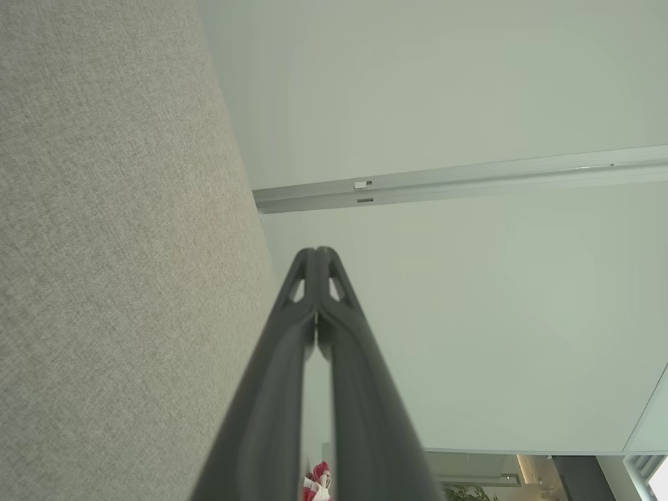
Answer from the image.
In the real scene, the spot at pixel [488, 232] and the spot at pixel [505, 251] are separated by 62 millimetres, point to point.
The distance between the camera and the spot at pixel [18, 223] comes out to 125 millimetres.
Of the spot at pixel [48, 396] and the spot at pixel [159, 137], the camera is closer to the spot at pixel [48, 396].
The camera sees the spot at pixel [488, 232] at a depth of 713 millimetres.
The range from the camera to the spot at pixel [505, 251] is 733 millimetres.
